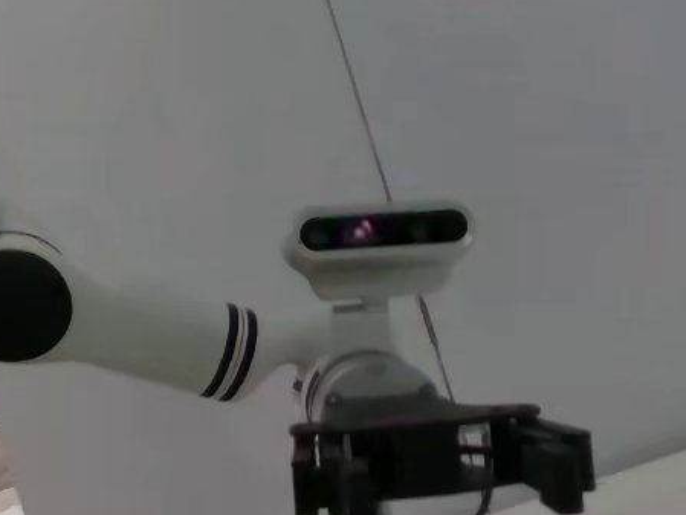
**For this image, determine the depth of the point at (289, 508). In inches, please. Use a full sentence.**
Relative to the camera, the point at (289, 508) sits at a depth of 31 in.

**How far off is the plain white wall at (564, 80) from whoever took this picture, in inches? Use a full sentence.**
Along the camera's viewing axis, the plain white wall at (564, 80) is 30 in out.

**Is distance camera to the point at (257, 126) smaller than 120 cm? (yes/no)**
yes

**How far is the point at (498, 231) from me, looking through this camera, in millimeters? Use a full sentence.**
The point at (498, 231) appears at a camera distance of 772 mm.

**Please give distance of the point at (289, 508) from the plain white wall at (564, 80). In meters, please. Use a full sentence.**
Measured in 3D, the distance from the point at (289, 508) to the plain white wall at (564, 80) is 0.42 m.

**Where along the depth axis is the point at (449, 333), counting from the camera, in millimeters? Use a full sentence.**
Along the camera's viewing axis, the point at (449, 333) is 776 mm out.

